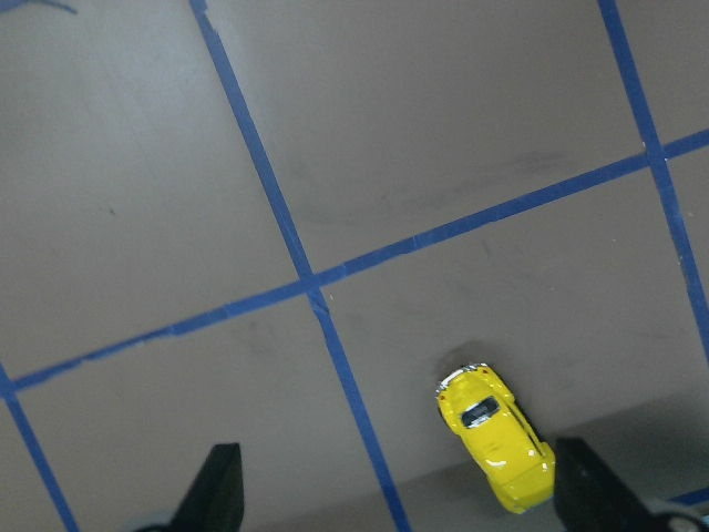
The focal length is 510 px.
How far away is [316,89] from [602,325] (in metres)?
0.249

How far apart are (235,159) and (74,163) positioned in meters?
0.113

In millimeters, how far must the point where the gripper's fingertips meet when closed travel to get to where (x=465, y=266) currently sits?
205

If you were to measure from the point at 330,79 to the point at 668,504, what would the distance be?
0.379 metres

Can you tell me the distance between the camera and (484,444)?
0.328 meters

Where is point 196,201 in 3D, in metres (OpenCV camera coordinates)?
(-0.113, -0.042, 0.351)

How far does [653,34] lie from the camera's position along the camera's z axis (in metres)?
0.319

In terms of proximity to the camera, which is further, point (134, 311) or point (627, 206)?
point (134, 311)

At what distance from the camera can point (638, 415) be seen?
0.355m

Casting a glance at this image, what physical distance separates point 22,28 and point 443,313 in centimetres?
34.4

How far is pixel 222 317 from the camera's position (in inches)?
14.25

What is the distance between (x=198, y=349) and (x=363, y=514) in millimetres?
172

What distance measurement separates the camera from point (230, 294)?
1.179 feet

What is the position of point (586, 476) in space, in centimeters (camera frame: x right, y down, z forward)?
(5.5, 5.2, 12.5)

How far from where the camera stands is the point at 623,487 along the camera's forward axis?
0.117 metres

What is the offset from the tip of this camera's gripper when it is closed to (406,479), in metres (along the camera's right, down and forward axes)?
(0.022, 0.098, 0.213)

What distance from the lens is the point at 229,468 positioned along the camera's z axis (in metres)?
0.131

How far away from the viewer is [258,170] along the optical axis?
0.346 m

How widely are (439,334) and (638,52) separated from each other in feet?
0.725

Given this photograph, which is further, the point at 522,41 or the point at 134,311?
the point at 134,311

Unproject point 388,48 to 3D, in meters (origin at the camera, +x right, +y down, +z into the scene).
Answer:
(0.017, -0.138, 0.330)

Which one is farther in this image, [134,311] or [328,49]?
[134,311]

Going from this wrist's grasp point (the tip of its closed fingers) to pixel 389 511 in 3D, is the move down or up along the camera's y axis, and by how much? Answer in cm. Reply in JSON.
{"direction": "down", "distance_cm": 12.3}

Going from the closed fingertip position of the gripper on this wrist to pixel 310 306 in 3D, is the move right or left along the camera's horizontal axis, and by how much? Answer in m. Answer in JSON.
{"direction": "left", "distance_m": 0.046}

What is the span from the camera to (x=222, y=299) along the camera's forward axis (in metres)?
0.360
